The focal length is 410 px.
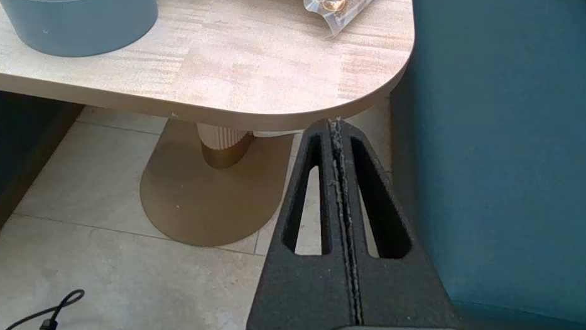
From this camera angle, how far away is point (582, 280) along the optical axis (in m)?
0.55

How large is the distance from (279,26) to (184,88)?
11.3 cm

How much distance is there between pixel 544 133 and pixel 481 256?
298 mm

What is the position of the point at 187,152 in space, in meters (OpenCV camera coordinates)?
(-0.279, -0.034, 1.065)

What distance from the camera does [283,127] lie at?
0.31 metres

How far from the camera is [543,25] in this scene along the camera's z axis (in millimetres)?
905

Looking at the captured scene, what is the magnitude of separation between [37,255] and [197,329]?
0.40 meters

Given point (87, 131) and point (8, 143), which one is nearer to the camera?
point (8, 143)

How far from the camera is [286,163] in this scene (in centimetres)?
107.2

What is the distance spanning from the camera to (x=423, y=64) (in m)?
0.80

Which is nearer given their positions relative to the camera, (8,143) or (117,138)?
(8,143)

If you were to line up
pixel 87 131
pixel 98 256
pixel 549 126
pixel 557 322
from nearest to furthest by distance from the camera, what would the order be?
pixel 557 322 < pixel 549 126 < pixel 98 256 < pixel 87 131

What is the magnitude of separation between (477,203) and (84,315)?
777 mm

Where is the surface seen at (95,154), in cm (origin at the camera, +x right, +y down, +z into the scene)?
(-52.0, -2.7, 105.4)

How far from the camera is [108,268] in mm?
882

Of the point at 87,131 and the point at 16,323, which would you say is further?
the point at 87,131

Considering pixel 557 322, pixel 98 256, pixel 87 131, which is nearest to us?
pixel 557 322

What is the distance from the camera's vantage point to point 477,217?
598 mm

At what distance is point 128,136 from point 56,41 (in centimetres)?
83.4

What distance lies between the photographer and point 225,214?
96.6 centimetres

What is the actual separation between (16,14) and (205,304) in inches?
27.03

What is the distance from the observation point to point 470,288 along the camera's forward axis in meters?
0.55

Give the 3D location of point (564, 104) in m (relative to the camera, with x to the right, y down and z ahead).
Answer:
(0.521, -0.117, 0.754)
